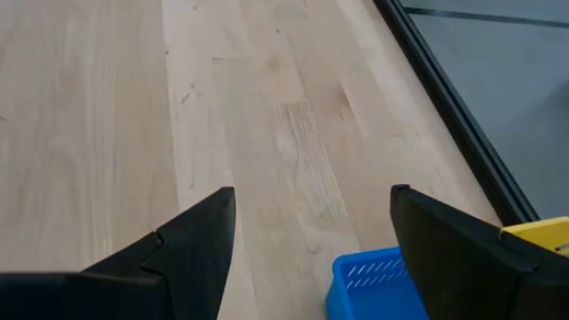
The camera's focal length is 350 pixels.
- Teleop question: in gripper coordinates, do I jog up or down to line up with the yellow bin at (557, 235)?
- Down
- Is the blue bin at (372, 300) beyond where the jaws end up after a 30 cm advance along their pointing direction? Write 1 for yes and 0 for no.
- 0
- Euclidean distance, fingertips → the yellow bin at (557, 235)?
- 28.9 cm
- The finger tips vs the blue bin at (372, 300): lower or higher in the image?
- Higher
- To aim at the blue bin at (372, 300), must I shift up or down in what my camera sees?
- Down
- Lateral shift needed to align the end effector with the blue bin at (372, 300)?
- Right by 5.9 cm
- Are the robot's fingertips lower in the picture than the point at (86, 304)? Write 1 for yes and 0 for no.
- 0
